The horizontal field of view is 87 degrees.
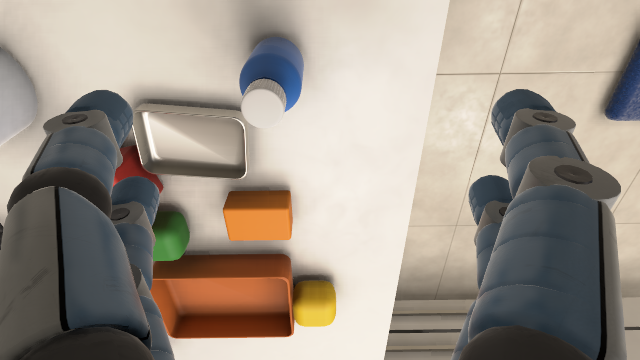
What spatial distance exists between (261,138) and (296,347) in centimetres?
33.4

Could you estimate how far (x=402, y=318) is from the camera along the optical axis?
141.7 centimetres

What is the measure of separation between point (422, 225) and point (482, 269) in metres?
1.295

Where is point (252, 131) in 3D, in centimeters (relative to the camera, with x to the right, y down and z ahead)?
(-5.8, -4.2, 29.0)

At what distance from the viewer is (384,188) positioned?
325 millimetres

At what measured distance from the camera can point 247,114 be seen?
7.30 inches

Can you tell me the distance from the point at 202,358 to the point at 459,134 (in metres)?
0.979

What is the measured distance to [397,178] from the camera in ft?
1.046

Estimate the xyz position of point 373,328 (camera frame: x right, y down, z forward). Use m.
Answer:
(0.072, 0.201, 0.457)

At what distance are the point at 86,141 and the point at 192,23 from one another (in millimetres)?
185

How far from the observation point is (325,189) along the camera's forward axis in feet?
1.068

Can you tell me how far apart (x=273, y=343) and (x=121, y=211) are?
16.37 inches

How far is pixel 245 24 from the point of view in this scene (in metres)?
0.243

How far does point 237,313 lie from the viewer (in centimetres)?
42.8

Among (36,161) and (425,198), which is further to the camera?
(425,198)

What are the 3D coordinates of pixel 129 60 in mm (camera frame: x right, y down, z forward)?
(-145, -91, 256)

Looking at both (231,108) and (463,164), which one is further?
(463,164)

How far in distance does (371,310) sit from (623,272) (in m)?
1.700

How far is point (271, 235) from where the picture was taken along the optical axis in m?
0.318

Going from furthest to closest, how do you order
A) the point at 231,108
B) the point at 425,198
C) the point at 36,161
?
the point at 425,198 → the point at 231,108 → the point at 36,161

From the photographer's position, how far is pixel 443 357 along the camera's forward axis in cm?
128.0

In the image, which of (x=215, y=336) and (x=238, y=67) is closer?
(x=238, y=67)

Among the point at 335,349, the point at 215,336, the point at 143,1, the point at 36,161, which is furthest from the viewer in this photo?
the point at 335,349
